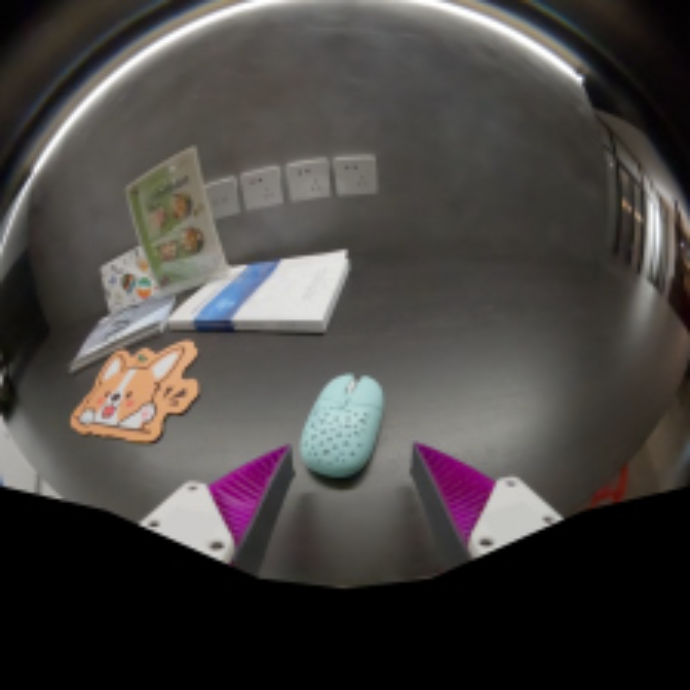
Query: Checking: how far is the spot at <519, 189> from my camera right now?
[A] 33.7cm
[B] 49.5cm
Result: [B] 49.5cm
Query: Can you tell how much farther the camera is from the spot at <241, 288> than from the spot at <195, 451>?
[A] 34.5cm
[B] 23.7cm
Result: [B] 23.7cm
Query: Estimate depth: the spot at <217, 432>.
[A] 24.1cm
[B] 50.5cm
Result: [A] 24.1cm
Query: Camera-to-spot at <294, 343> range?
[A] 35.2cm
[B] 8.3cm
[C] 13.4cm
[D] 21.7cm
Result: [A] 35.2cm
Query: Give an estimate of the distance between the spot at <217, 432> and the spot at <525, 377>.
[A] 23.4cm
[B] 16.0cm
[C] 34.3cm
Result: [C] 34.3cm
